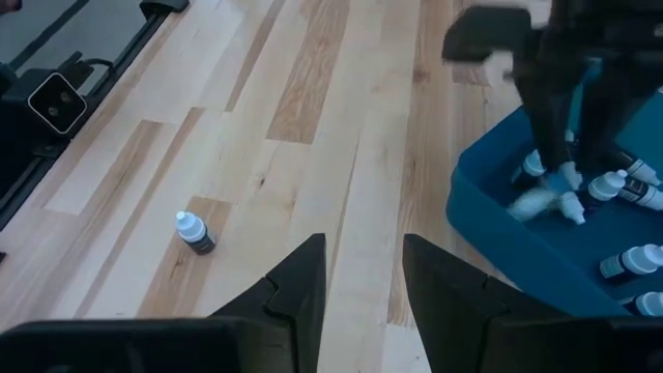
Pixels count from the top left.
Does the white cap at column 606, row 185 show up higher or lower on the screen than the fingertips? In the photo, the white cap at column 606, row 185 appears higher than the fingertips.
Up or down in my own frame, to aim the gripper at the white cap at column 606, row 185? Go down.
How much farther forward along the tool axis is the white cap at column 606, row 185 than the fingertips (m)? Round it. 0.14 m in the pointing direction.
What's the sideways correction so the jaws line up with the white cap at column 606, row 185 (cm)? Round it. Looks like 19 cm right.
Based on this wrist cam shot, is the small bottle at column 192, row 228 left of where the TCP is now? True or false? true
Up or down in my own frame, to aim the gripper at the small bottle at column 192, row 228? Go down.
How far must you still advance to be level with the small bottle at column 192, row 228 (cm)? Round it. 12 cm along the approach axis.
